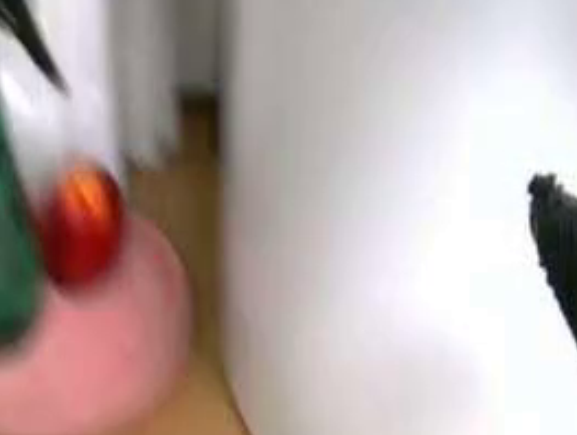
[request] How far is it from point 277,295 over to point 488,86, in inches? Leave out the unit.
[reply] 6.6
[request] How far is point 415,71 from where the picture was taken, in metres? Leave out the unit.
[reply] 0.336
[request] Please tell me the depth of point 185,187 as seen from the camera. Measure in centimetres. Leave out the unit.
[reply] 68.4
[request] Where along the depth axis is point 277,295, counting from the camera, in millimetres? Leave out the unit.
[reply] 443
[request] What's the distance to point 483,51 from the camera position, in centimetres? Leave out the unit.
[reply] 31.9
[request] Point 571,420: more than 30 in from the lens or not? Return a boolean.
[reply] False
